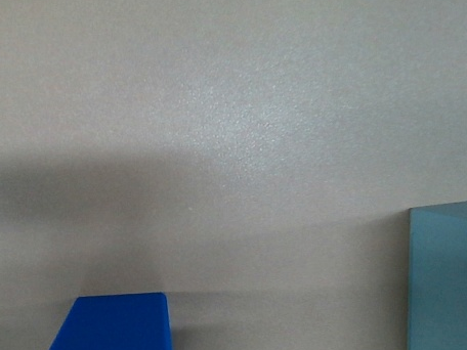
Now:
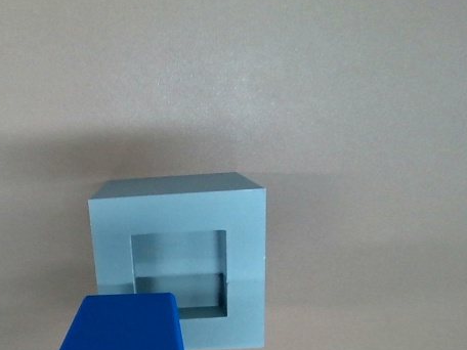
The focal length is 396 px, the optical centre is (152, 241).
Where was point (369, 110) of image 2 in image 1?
out of view
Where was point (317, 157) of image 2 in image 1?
out of view
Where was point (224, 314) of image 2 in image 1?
out of view
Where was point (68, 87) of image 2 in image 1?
[357, 77]
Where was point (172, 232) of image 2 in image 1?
out of view
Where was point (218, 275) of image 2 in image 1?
out of view
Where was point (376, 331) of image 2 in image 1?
out of view
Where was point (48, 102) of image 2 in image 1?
[326, 101]
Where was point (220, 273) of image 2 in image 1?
out of view
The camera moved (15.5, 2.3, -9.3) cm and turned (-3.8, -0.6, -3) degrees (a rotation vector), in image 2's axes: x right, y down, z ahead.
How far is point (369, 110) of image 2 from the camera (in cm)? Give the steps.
Match in image 1: out of view, so can't triangulate
Estimated depth ≈ 26.4 cm
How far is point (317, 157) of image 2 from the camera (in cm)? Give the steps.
Match in image 1: out of view, so can't triangulate
Estimated depth ≈ 27.3 cm
